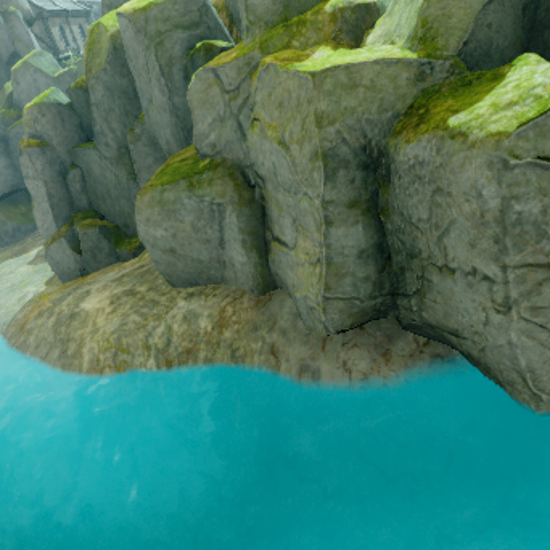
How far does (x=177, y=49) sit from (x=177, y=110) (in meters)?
1.37

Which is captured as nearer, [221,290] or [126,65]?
[221,290]

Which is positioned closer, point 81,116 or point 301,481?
point 301,481

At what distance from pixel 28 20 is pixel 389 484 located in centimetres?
4064

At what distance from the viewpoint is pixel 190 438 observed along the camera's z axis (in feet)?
36.5

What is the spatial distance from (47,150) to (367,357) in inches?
545

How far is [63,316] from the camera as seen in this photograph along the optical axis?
14.5m

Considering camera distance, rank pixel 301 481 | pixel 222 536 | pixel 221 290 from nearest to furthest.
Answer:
pixel 301 481, pixel 222 536, pixel 221 290

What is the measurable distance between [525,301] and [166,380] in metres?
7.71

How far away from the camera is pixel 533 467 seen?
777 centimetres

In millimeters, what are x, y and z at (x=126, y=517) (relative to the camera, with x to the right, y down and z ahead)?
(-3441, 5598, 10912)

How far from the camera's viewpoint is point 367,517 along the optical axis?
809 cm

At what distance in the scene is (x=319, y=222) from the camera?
345 inches

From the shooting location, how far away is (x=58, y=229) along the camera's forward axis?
60.6 feet

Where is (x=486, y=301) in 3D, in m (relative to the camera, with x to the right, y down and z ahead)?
(2.87, 0.43, 7.39)

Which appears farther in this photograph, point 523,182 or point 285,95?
point 285,95

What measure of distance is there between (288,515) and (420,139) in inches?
263

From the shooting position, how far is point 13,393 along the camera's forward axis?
14.3 metres

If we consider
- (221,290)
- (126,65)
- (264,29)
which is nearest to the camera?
(264,29)

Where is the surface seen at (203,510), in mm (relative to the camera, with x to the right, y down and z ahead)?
(-1546, 5116, 10389)

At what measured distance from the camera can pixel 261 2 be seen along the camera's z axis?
35.0ft

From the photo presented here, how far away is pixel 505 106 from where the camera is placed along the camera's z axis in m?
6.85

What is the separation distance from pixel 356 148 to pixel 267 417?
17.4ft
